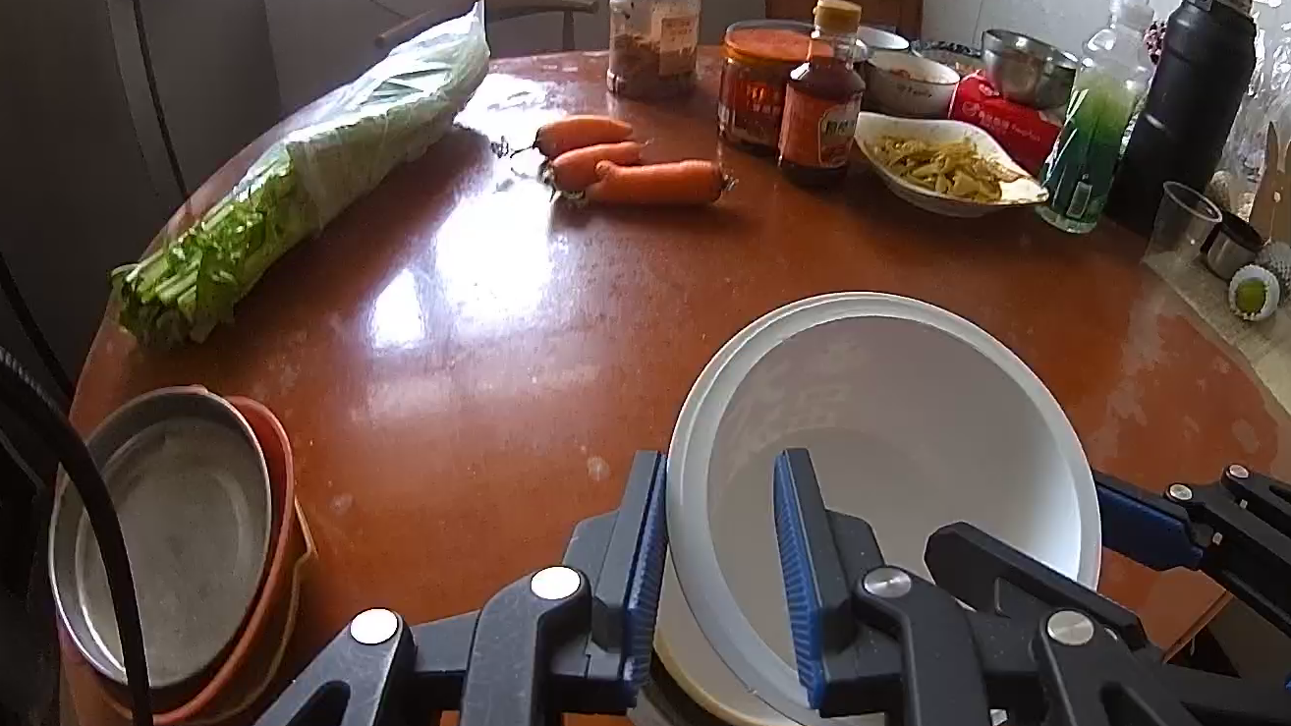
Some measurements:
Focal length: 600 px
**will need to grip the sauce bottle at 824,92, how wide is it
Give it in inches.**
2.3 inches wide.

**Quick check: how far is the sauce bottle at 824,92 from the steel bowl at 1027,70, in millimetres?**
Straight line: 247 millimetres.

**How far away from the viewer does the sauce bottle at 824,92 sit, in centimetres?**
Depth: 44.0 centimetres.

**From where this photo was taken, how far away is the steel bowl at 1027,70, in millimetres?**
Maybe 516 millimetres.

